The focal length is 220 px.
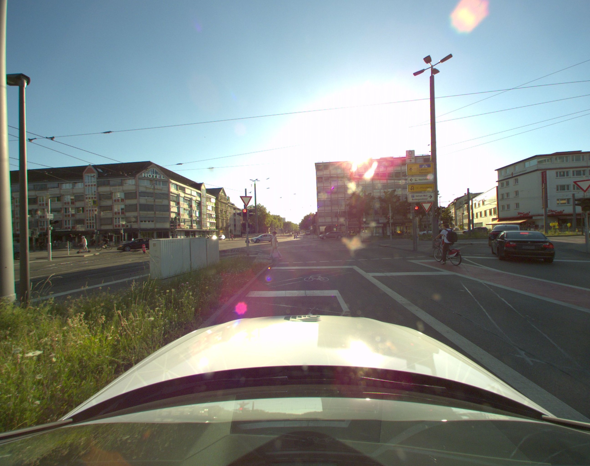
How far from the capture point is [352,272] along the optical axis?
8141mm

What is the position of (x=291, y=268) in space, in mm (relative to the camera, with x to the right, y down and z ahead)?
(-329, 1511, 9293)

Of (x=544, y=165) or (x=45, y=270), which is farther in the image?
(x=544, y=165)

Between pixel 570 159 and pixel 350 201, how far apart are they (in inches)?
1759

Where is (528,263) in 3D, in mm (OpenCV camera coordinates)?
(9842, 1335, 9487)

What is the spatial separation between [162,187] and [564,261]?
218 feet

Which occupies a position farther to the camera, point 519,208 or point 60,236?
point 60,236

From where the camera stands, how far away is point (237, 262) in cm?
819

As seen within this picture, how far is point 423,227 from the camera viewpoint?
5536cm

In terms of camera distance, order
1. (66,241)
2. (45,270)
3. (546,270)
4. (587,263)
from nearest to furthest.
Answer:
1. (546,270)
2. (587,263)
3. (45,270)
4. (66,241)

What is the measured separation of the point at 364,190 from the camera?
172 feet

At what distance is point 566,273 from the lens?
7380 millimetres

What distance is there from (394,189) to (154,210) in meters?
57.9

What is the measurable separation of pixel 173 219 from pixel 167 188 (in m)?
8.69

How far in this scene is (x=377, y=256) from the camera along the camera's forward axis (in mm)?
13092

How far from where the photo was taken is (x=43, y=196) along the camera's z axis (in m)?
54.6

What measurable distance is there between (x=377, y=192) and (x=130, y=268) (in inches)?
2171

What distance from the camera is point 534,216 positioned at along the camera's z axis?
45.8m

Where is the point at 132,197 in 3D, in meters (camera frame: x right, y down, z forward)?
(-39.76, -7.99, 52.54)

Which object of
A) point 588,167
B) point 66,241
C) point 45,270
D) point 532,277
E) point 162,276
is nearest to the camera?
point 162,276

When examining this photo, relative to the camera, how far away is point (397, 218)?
5610 cm

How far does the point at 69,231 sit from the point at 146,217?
64.8 feet

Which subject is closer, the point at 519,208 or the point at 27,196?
the point at 519,208
